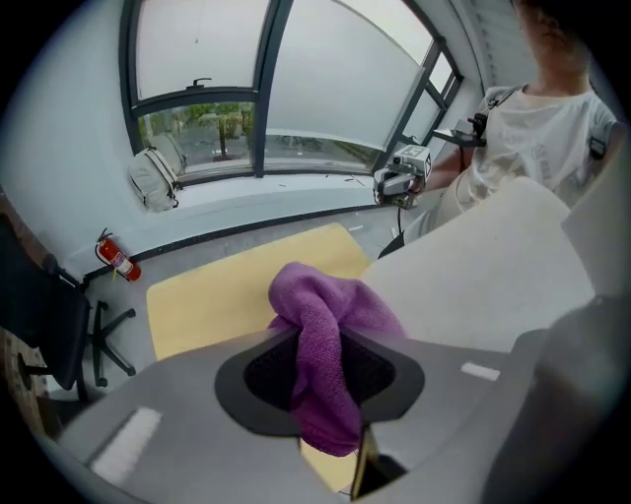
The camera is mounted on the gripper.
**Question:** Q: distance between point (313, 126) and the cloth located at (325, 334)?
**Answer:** 1.570 m

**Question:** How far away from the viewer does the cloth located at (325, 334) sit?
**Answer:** 0.083 m

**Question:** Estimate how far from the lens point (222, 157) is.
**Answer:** 1.073 m

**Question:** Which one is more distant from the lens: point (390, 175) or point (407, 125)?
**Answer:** Point (407, 125)

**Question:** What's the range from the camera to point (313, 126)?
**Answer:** 1.114 m

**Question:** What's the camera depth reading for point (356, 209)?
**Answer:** 1.978 m

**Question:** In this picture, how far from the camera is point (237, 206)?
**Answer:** 1.069 m

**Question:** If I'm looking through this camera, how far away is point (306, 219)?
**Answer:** 1.624 m

